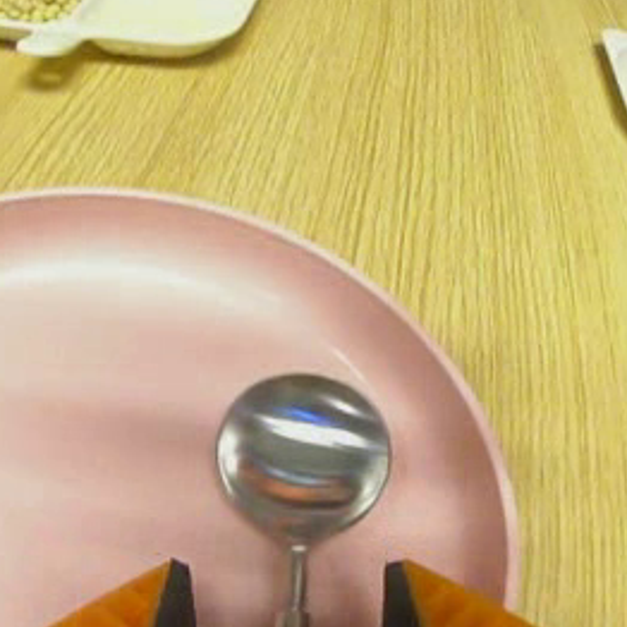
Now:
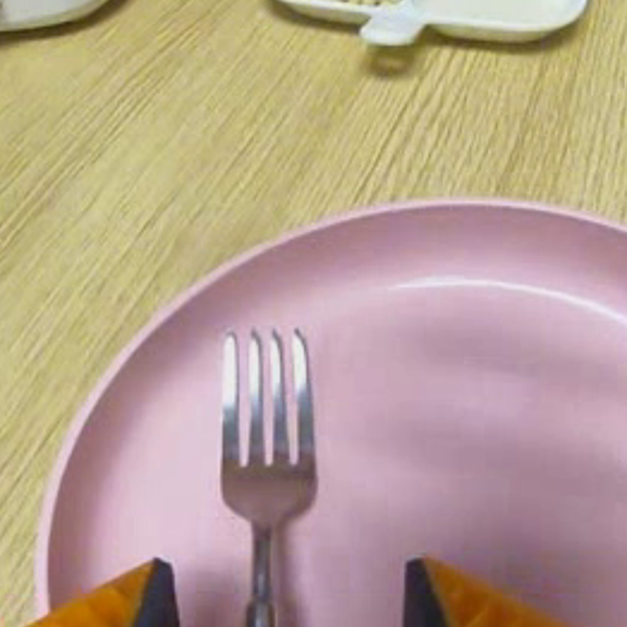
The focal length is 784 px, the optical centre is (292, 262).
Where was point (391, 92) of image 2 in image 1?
[45, 103]
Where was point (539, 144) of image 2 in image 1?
[180, 149]
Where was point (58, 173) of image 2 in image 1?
out of view
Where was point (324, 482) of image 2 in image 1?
out of view
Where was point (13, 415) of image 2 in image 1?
out of view
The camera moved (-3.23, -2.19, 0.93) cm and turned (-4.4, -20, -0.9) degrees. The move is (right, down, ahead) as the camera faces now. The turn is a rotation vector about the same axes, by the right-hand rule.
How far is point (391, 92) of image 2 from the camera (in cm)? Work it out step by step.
Match in image 1: (45, 103)
Lens distortion: too large to triangulate
Estimated depth ≈ 30.1 cm
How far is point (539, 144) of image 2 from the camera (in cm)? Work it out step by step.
Match in image 1: (180, 149)
Lens distortion: too large to triangulate
Estimated depth ≈ 27.3 cm
